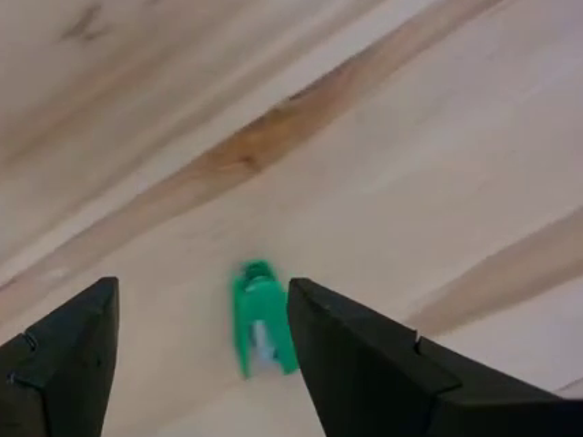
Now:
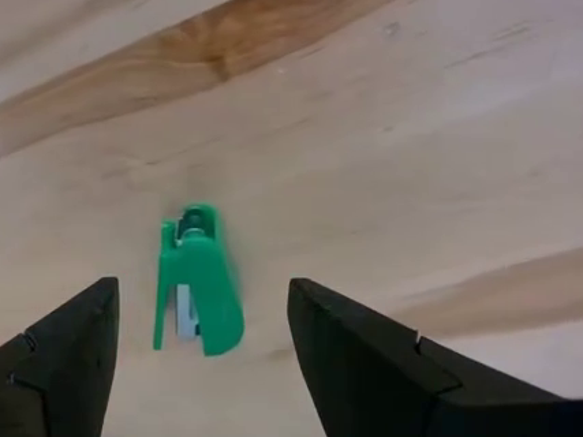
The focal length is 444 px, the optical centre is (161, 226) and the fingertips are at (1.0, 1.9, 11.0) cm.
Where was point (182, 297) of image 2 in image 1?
[259, 330]
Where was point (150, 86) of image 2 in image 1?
[206, 187]
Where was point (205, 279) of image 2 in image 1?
[272, 312]
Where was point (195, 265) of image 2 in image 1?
[263, 303]
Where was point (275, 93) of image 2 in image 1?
[296, 171]
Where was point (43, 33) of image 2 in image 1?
[128, 167]
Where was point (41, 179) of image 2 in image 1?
[138, 265]
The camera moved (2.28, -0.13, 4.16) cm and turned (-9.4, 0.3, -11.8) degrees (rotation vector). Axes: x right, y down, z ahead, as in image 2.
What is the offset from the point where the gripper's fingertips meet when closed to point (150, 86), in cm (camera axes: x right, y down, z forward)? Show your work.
Match in image 1: (206, 187)
Lens distortion: small
With the camera's turn undone = (206, 187) rotated by (9.4, -0.3, 11.8) degrees = (220, 123)
Disparity in x = 220 - 150 = 70 px
Pixels from centre = 220 - 161 = 59 px
Depth = (focal length · move right - pixels from centre · move ahead) / disparity = (444 · 2.28 - 59 · 4.16) / 70 = (1012.32 - 245.44) / 70 = 766.88 / 70 = 11.0 cm
Right of the camera = (x - centre x) · depth / focal length = (150 - 161) · 11.0 / 444 = -0.3 cm
Down from the camera = (y - centre y) · depth / focal length = (86 - 226) · 11.0 / 444 = -3.5 cm
Offset = (right, down, depth) - fingertips = (-0.3, -3.5, 11.0) - (1.0, 1.9, 11.0) = (-1.3, -5.4, 0.0) cm
Between the fingers? no
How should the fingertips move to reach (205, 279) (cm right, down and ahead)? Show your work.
Match in image 1: (272, 312)
Lens distortion: small
With the camera's turn undone = (272, 312) rotated by (9.4, -0.3, 11.8) degrees = (255, 259)
Disparity in x = 255 - 205 = 50 px
Pixels from centre = 255 - 161 = 94 px
Depth = (focal length · move right - pixels from centre · move ahead) / disparity = (444 · 2.28 - 94 · 4.16) / 50 = (1012.32 - 391.04) / 50 = 621.28 / 50 = 12.4 cm
Right of the camera = (x - centre x) · depth / focal length = (205 - 161) · 12.4 / 444 = 1.2 cm
Down from the camera = (y - centre y) · depth / focal length = (279 - 226) · 12.4 / 444 = 1.5 cm
Offset = (right, down, depth) - fingertips = (1.2, 1.5, 12.4) - (1.0, 1.9, 11.0) = (0.2, -0.4, 1.4) cm
Between the fingers? no
